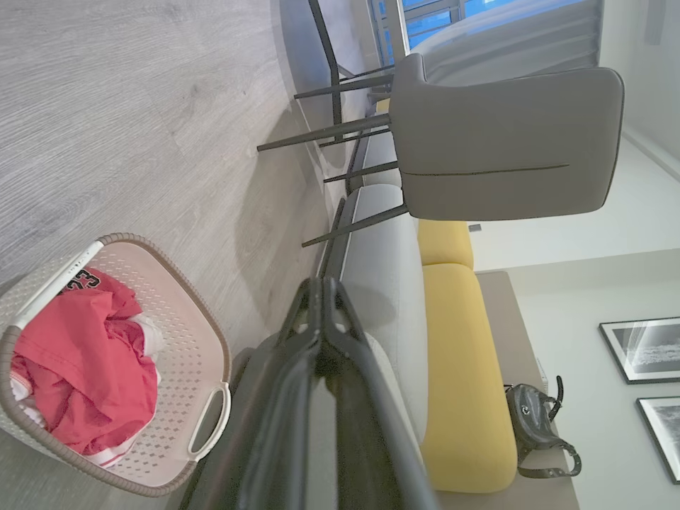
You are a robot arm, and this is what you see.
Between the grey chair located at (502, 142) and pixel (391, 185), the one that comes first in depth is the grey chair located at (502, 142).
